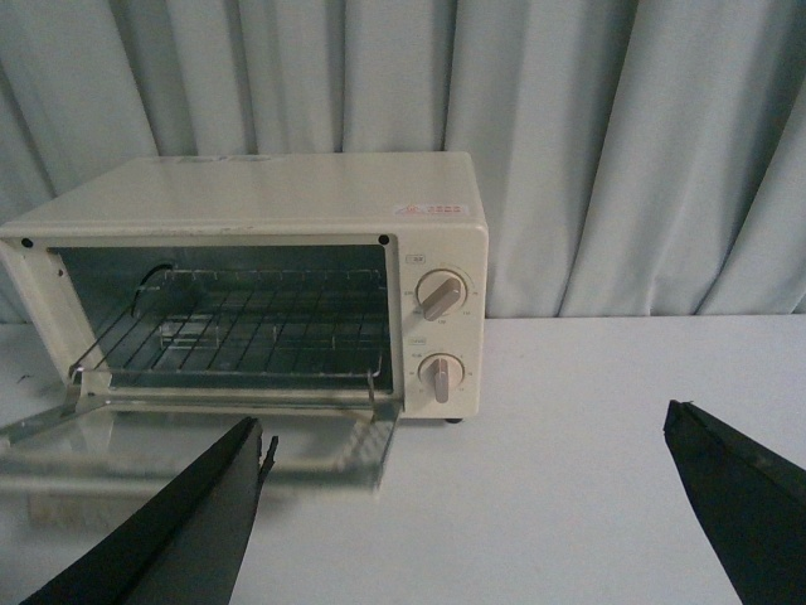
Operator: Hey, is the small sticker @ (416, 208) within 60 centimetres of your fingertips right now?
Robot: Yes.
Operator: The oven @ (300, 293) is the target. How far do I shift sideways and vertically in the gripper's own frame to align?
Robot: The sideways and vertical offset from the gripper's axis to the oven @ (300, 293) is 11.9 centimetres left and 18.2 centimetres down.
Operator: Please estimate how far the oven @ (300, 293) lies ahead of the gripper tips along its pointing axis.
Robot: 39.2 centimetres in the pointing direction.
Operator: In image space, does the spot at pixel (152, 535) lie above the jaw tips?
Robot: No.
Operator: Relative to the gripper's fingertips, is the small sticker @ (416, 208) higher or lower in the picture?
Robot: In the picture, the small sticker @ (416, 208) appears higher than the gripper's fingertips.
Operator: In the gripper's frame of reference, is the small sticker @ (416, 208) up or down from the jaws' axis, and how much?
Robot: The gripper's vertical error to the small sticker @ (416, 208), expressed in its own frame, is 4.6 centimetres down.
